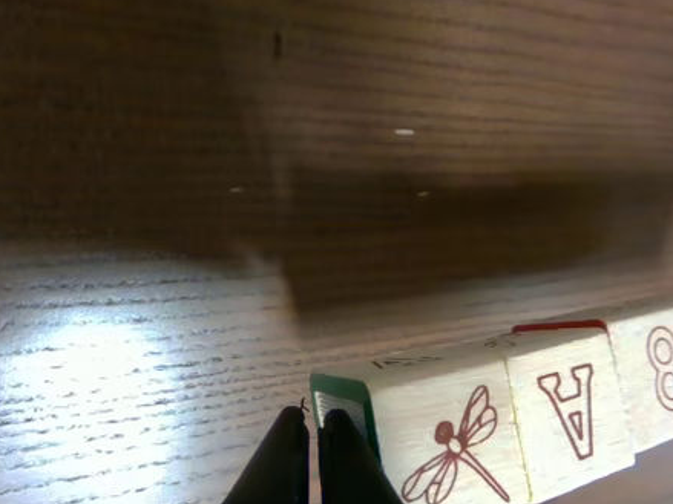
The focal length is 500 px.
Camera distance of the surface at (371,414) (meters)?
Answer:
About 0.089 m
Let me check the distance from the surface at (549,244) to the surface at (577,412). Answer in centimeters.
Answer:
About 6.4 cm
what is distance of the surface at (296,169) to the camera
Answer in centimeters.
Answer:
About 11.4 cm
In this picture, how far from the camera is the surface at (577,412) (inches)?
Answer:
About 4.5 in
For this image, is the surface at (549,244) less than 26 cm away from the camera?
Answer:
Yes
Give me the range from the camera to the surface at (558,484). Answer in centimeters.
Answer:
About 10.8 cm
